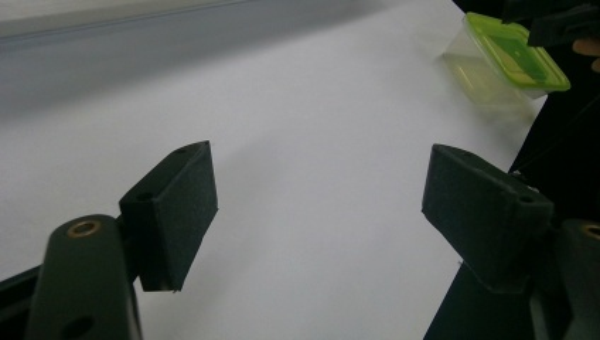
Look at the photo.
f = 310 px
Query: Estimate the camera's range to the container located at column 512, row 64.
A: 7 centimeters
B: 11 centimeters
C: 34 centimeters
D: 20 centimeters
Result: C: 34 centimeters
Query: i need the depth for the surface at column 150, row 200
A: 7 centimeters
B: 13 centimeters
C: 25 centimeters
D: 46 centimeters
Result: A: 7 centimeters
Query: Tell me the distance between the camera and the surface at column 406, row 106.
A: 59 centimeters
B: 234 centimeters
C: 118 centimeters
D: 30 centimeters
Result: D: 30 centimeters
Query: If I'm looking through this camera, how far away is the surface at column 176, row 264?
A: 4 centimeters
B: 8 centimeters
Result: B: 8 centimeters
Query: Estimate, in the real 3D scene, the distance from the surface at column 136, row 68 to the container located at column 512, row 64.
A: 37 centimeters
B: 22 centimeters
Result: A: 37 centimeters
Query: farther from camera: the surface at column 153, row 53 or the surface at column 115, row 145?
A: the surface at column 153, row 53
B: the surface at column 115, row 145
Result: A: the surface at column 153, row 53
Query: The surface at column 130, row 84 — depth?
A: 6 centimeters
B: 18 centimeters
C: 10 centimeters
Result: B: 18 centimeters
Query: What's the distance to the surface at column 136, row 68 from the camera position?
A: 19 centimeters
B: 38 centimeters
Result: A: 19 centimeters
